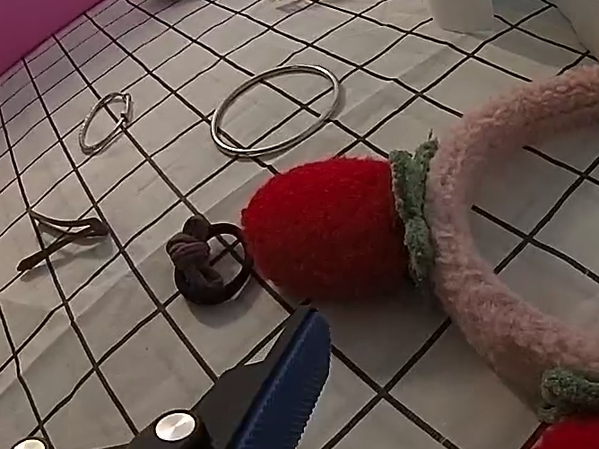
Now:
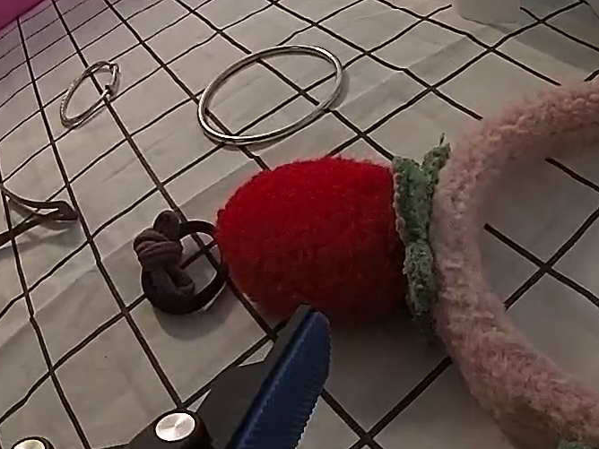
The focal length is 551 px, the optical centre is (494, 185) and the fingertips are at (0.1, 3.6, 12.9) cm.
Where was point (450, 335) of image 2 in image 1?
[447, 292]
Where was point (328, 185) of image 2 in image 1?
[337, 179]
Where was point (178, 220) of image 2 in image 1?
[204, 224]
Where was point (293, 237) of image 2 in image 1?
[309, 224]
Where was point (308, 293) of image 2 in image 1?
[327, 269]
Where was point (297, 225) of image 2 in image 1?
[312, 214]
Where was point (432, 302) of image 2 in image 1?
[430, 267]
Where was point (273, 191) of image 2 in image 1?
[288, 189]
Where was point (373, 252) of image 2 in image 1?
[380, 229]
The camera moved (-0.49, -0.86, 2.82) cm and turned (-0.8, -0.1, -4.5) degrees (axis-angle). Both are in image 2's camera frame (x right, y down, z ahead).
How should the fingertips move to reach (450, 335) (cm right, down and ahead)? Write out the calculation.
Same point in image 1: (447, 292)
Lens distortion: small
Without the rotation = (447, 292) rotated by (0.8, 0.1, 4.5) degrees = (440, 280)
Disparity in y = 280 − 335 = -55 px
Pixels from centre = 280 − 185 = 95 px
Depth = (focal length × move down − pixels from centre × move ahead) / disparity = (551 × (-0.86) − 95 × 2.82) / (-55) = (-473.86 − 267.9) / (-55) = -741.76 / (-55) = 13.5 cm
Right of the camera = (x − centre x) × depth / focal length = (450 − 494) × 13.5 / 551 = -1.1 cm
Down from the camera = (y − centre y) × depth / focal length = (335 − 185) × 13.5 / 551 = 3.7 cm
Offset = (right, down, depth) − fingertips = (-1.1, 3.7, 13.5) − (0.1, 3.6, 12.9) = (-1.2, 0.1, 0.6) cm
Between the fingers? maybe
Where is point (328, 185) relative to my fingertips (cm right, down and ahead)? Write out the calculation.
Same point in image 1: (337, 179)
Lens distortion: small
Without the rotation = (337, 179) rotated by (0.8, 0.1, 4.5) degrees = (339, 159)
Disparity in y = 159 − 185 = -26 px
Pixels from centre = 159 − 185 = -26 px
Depth = (focal length × move down − pixels from centre × move ahead) / disparity = (551 × (-0.86) − (-26) × 2.82) / (-26) = (-473.86 − (-73.32)) / (-26) = -400.54 / (-26) = 15.4 cm
Right of the camera ≈ -4.8 cm
Down from the camera ≈ 0.0 cm
Offset = (right, down, depth) − fingertips = (-4.8, 0.0, 15.4) − (0.1, 3.6, 12.9) = (-4.9, -3.6, 2.5) cm
Between the fingers? no
